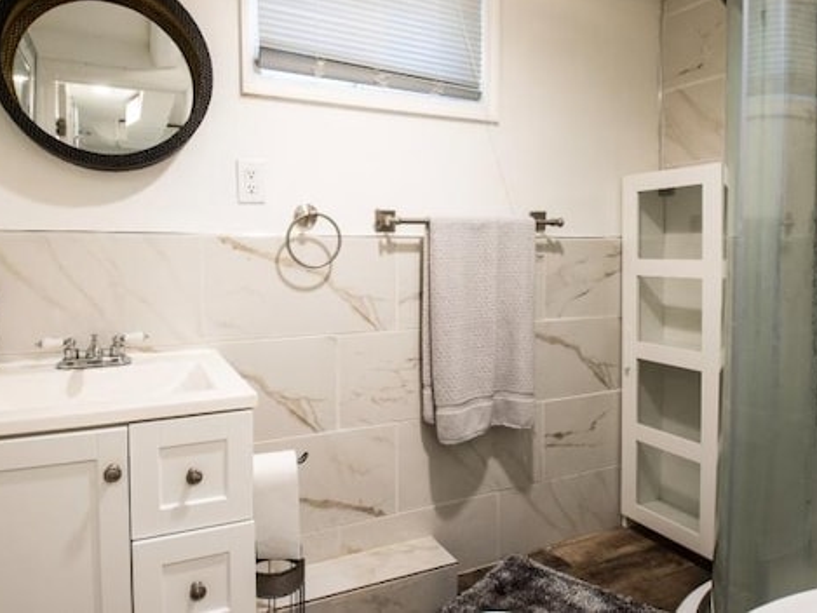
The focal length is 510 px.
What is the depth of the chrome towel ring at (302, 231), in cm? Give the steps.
Opposite edges: (326, 213), (299, 267)
Real span: about 17.9 cm
Span in the image = sqrt((326 - 299)^2 + (267 - 213)^2) = 60 px
Depth = focal length * real span / span in the image = 510 * 17.9 / 60 = 152.2 cm
